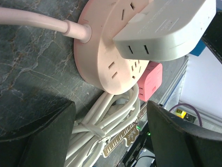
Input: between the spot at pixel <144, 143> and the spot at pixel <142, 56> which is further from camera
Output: The spot at pixel <144, 143>
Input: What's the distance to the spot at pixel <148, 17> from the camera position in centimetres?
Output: 10.8 cm
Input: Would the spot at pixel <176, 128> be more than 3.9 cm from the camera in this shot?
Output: Yes
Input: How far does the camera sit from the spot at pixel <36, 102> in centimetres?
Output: 11.8 cm
